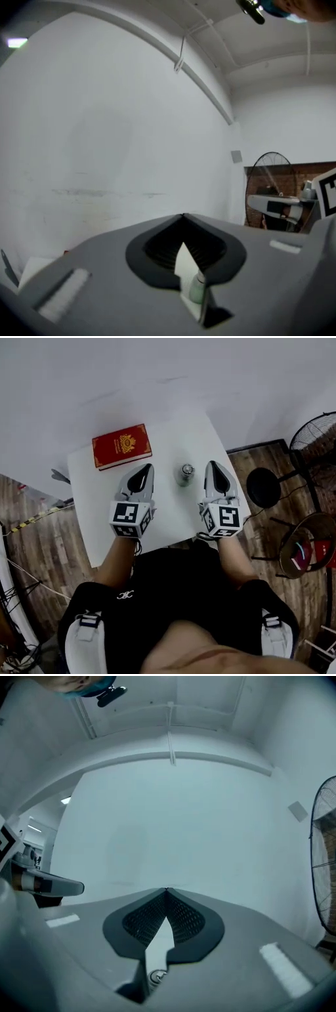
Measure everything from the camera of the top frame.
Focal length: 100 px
What depth would a depth sensor at the camera report for the surface at (244, 211) in inches? Format: JSON
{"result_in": 47.0}
Say the depth of the surface at (188, 174). Give it in inches. Format: JSON
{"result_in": 26.2}
The surface at (223, 98) is less than 100in from camera, true? Format: JSON
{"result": true}
What is the direct line distance between the surface at (244, 211) and the surface at (216, 161) in inches? Format: JSON
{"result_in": 39.7}
For this photo, is the surface at (186, 85) or the surface at (138, 191) closer to the camera? Format: JSON
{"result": "surface at (138, 191)"}
How much further away from here is the surface at (216, 161) than the surface at (171, 214) in inches? Format: JSON
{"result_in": 16.4}
